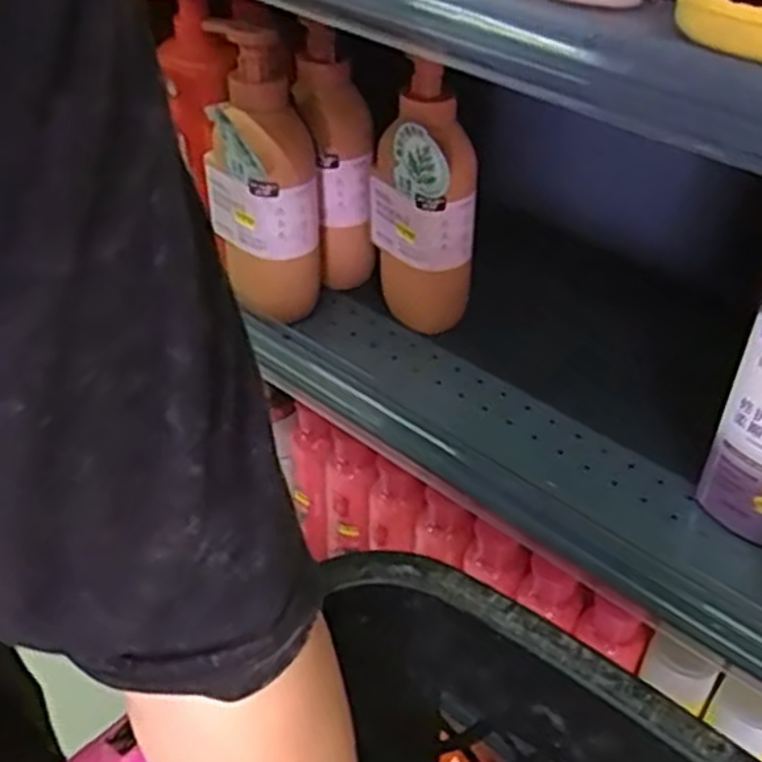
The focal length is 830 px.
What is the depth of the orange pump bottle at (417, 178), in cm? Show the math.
Endpoints: (422, 58), (422, 333)
Real size ≈ 23.3 cm
Apparent size = 333 - 58 = 275 px
Depth = focal length * real size / apparent size = 830 * 23.3 / 275 = 70.3 cm
